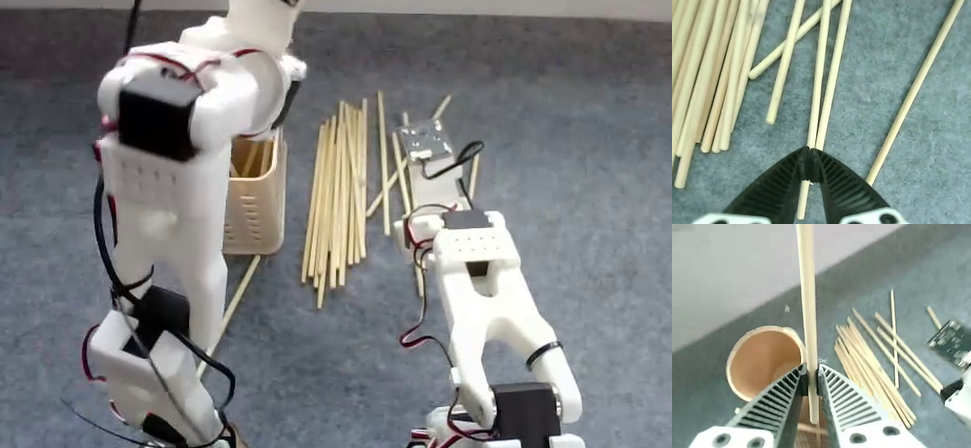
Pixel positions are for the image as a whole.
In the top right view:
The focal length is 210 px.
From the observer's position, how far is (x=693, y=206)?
15.1 cm

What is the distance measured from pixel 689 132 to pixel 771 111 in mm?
56

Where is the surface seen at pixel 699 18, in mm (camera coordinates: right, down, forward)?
(-86, -63, 141)

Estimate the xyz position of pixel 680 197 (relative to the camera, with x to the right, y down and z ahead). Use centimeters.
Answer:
(-10.5, 6.1, 15.0)

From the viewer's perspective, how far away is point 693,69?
142 millimetres

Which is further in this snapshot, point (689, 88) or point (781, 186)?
point (689, 88)

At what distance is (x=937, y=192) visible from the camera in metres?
0.17

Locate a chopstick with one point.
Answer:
(817, 89)

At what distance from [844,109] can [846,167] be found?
5.8 centimetres

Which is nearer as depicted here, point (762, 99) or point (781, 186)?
point (781, 186)

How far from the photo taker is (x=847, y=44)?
15.5 cm

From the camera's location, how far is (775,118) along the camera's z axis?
0.499 ft

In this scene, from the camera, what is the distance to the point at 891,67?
0.519 ft

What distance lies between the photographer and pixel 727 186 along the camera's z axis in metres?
0.15

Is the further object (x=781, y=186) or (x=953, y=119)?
(x=953, y=119)

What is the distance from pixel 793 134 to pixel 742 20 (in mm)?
85

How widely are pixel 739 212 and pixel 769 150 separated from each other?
0.08m

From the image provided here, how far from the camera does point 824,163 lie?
0.362ft
